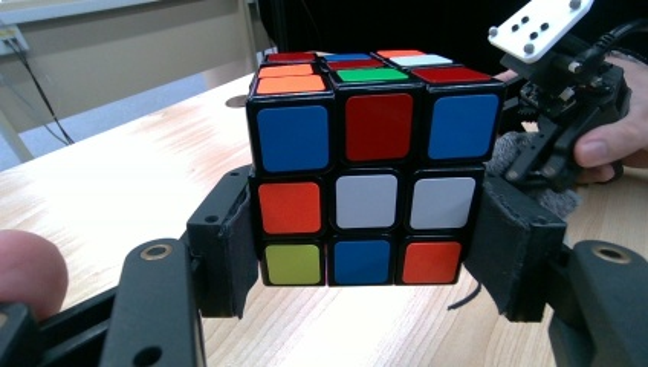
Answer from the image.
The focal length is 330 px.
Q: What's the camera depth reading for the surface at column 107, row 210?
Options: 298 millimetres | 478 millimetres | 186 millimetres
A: 298 millimetres
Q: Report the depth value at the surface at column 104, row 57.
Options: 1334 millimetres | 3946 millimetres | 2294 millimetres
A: 1334 millimetres
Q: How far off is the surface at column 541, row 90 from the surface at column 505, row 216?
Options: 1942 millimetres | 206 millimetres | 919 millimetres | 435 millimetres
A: 206 millimetres
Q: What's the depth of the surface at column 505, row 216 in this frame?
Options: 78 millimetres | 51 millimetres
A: 78 millimetres
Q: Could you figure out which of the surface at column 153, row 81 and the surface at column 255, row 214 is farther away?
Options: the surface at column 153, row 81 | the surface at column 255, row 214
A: the surface at column 153, row 81
